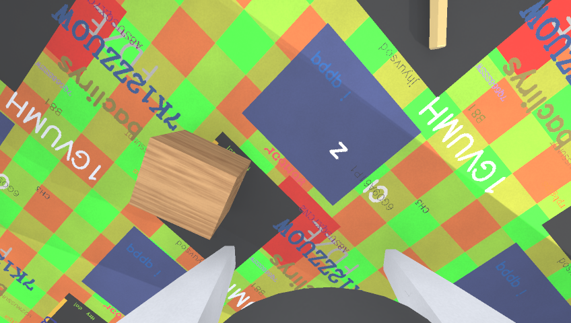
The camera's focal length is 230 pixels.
farther from lens, the spot at pixel (411, 219) or the hex key at (438, 23) ... the spot at pixel (411, 219)
measured depth of the block at (188, 181) ... 10 centimetres
distant one of the spot at pixel (130, 285), the spot at pixel (336, 23) ... the spot at pixel (130, 285)
